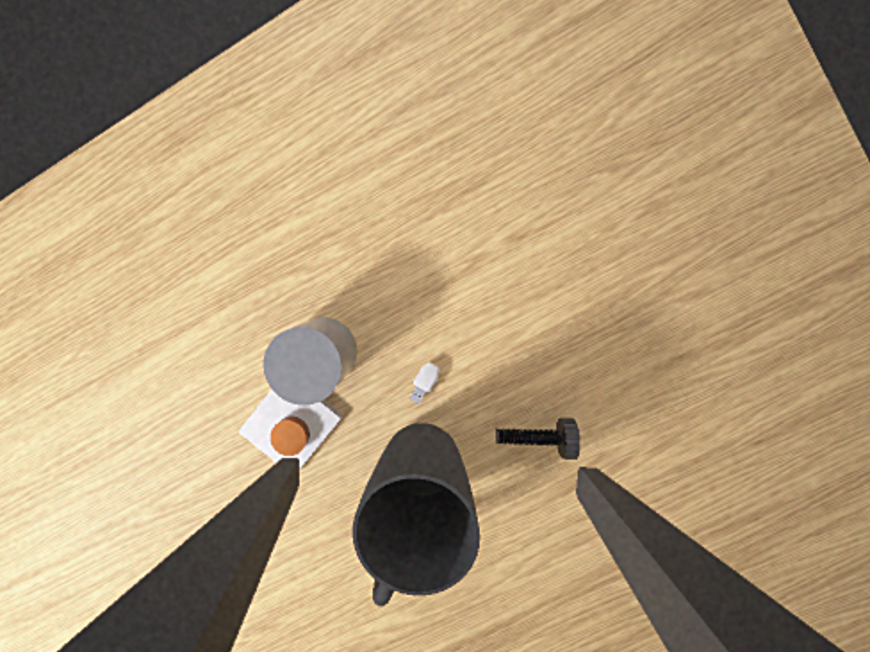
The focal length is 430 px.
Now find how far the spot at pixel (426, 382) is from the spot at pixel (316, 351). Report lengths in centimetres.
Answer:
8.9 centimeters
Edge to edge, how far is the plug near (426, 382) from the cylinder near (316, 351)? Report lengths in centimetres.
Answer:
4.8 centimeters
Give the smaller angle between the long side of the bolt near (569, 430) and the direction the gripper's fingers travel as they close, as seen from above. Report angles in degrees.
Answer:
2 deg
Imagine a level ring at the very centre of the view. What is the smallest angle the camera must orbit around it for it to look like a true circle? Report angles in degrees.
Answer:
8 deg
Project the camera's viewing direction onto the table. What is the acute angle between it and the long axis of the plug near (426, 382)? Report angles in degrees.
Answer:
24 deg
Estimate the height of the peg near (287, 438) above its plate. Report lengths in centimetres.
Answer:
1.0 centimeters
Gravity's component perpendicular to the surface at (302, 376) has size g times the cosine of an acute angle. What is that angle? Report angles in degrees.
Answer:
0 deg
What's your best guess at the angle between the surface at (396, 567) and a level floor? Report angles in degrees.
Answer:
88 deg
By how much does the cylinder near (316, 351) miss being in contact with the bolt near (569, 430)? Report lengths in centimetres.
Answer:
11.6 centimeters
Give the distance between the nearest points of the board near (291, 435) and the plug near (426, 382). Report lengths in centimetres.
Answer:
5.5 centimeters
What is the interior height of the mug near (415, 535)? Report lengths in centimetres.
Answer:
9.2 centimeters
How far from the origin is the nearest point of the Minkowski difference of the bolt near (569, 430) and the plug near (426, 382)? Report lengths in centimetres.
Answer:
5.5 centimeters
